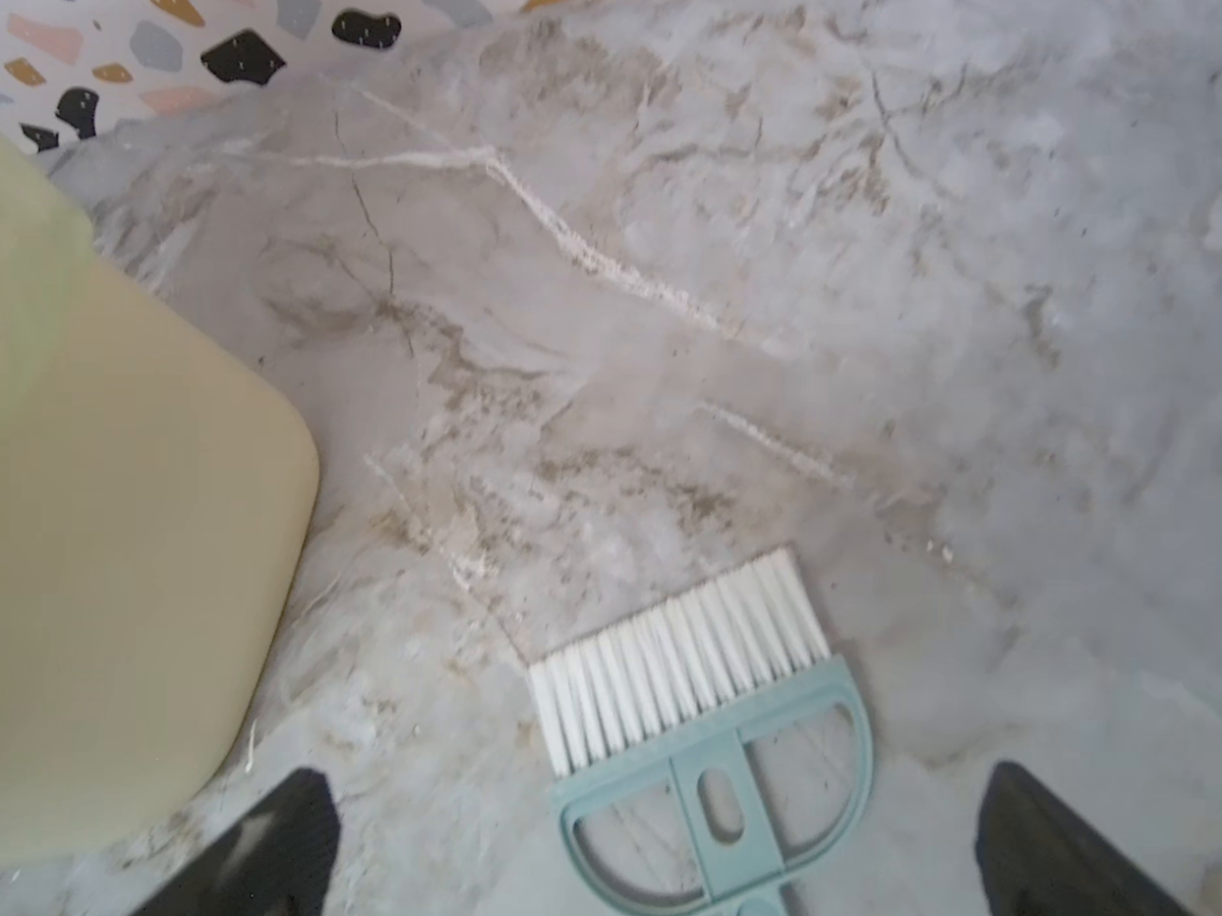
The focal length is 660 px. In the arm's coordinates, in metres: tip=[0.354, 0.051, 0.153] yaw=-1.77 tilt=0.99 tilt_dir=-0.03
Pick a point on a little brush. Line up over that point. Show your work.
Little brush: pixel (687, 688)
Spot straight below the gripper: (757, 807)
Error right in the image ≈ -0.021 m
Error up in the image ≈ 0.034 m
Image right, in the arm's axes = (cos(yaw), sin(yaw)) = (cos(-1.77), sin(-1.77)) = (-0.198, -0.980)
Image up, in the arm's axes = (-sin(yaw), cos(yaw)) = (0.980, -0.198)
Move = error right · image right + error up · image up = -0.021 · (-0.198, -0.980) + 0.034 · (0.980, -0.198) = (0.037, 0.014) m
Goal = tip + move = (0.354, 0.051) + (0.037, 0.014) = (0.391, 0.065) m
Length of the move = √(0.037² + 0.014²) = 0.040 m
Lined up already (within 0.02 m)? 0.040 ≥ 0.02, so no
